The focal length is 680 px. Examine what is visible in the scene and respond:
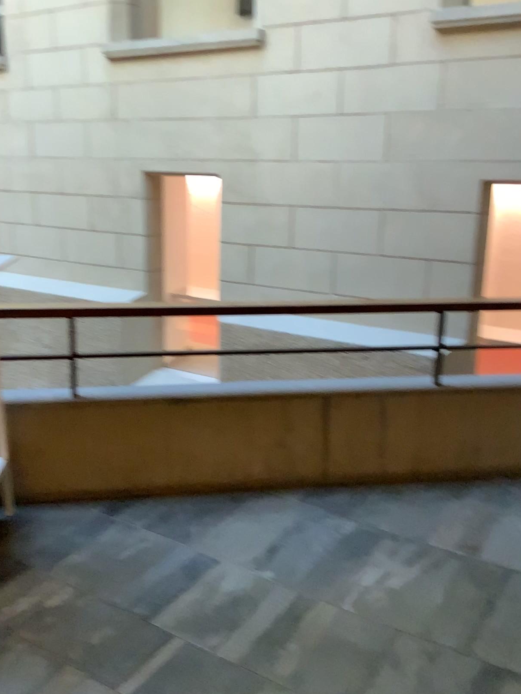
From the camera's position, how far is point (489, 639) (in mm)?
2412

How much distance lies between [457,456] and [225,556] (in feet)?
4.76

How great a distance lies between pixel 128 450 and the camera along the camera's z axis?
331cm

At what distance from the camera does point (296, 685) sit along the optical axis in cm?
217

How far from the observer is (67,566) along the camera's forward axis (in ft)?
8.97

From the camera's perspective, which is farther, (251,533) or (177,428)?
(177,428)

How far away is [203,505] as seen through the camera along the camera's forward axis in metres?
3.26

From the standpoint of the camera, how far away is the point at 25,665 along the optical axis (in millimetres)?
2208

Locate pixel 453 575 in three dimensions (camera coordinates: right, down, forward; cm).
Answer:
(76, 90, 276)

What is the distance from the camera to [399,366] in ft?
11.8

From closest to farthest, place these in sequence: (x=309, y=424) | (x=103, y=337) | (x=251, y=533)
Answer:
(x=251, y=533), (x=103, y=337), (x=309, y=424)

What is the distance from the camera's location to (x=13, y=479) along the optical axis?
3231 millimetres

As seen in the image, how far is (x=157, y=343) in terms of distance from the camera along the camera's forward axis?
10.8 ft

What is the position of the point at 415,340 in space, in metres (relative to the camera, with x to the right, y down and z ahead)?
(0.80, -0.03, 3.56)

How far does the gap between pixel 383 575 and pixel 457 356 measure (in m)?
1.40

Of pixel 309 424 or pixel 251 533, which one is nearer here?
pixel 251 533

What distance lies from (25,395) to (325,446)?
4.84 feet

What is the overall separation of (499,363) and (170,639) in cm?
227

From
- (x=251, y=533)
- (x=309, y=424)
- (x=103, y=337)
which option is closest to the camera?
(x=251, y=533)

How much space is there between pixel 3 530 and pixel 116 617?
809 millimetres

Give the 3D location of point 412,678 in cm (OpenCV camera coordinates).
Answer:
(48, 104, 221)

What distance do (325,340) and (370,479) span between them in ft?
2.50
